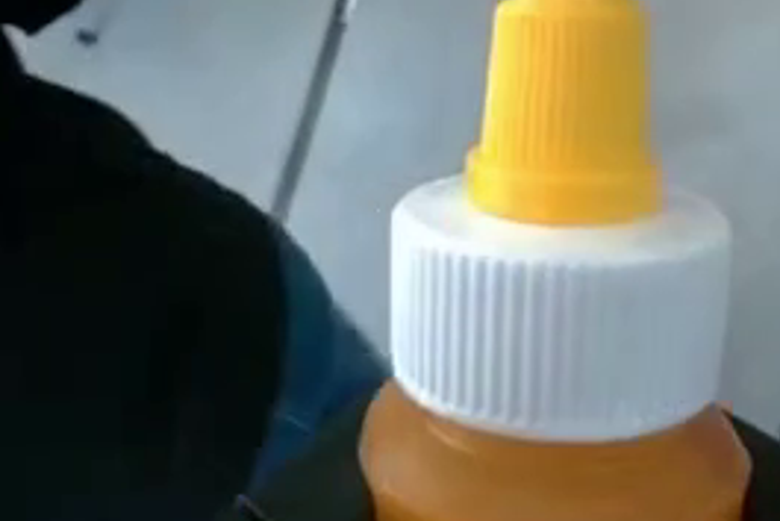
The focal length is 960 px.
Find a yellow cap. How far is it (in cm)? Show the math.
Position in the image: (563, 172)
Endpoints: (493, 51), (645, 38)
Size in the image = √((645 - 493)² + (51 - 38)²) = 153 px
True size ≈ 1.1 cm
Depth = focal length × true size / size in the image = 960 × 1.1 / 153 = 6.9 cm
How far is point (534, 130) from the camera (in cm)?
7.1
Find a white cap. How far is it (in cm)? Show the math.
Position in the image: (557, 319)
Endpoints: (393, 303), (723, 321)
Size in the image = √((723 - 393)² + (321 - 303)²) = 330 px
True size ≈ 2.5 cm
Depth = focal length × true size / size in the image = 960 × 2.5 / 330 = 7.3 cm
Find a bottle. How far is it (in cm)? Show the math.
Position in the image: (551, 451)
Endpoints: (392, 350), (721, 321)
Size in the image = √((721 - 392)² + (350 - 321)²) = 330 px
True size ≈ 2.6 cm
Depth = focal length × true size / size in the image = 960 × 2.6 / 330 = 7.6 cm
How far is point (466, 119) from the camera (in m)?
1.98
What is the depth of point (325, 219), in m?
2.18
